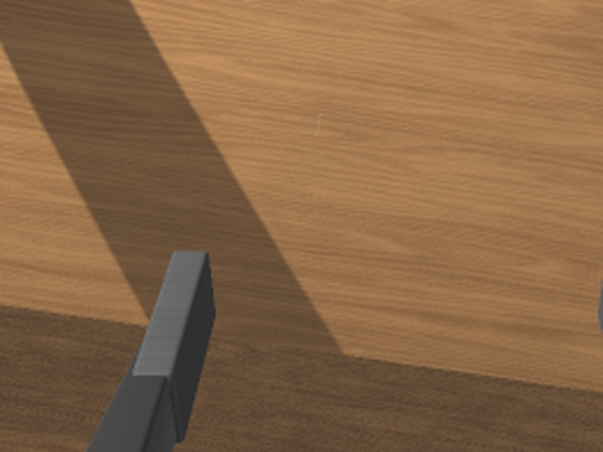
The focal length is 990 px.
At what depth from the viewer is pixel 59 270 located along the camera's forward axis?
63.8cm

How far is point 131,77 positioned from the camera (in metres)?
0.54

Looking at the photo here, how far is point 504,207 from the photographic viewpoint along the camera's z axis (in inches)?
21.72

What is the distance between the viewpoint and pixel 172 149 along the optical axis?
0.56 metres

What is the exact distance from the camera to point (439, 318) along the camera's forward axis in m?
0.61

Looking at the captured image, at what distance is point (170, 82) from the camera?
1.762ft
